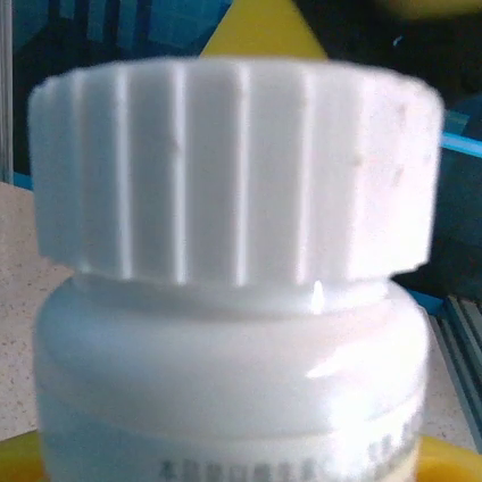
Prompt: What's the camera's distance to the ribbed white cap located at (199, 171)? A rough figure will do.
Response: Looks like 4 centimeters.

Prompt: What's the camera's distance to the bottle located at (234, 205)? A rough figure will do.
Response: Looks like 5 centimeters.

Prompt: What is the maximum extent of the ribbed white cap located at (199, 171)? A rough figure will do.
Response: It's about 5 centimeters long.

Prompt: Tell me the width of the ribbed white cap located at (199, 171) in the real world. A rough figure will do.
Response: 2 centimeters or so.

